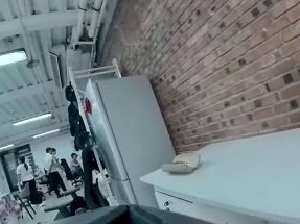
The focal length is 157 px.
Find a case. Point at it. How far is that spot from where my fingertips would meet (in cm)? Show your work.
Where the fingertips would meet: at (118, 203), depth ≈ 10.7 cm
Case: at (184, 164), depth ≈ 60.8 cm
Ahead = object depth - fingertip depth = 60.8 - 10.7 = 50.1 cm
Right of the fingertips ≈ 23.3 cm
Down from the fingertips ≈ 9.2 cm
Distance = sqrt(ahead^2 + right^2 + down^2) = sqrt(50.1^2 + 23.3^2 + 9.2^2) = 56.0 cm
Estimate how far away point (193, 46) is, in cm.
93.0
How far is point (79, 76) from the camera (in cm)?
174.5
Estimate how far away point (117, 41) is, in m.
1.83
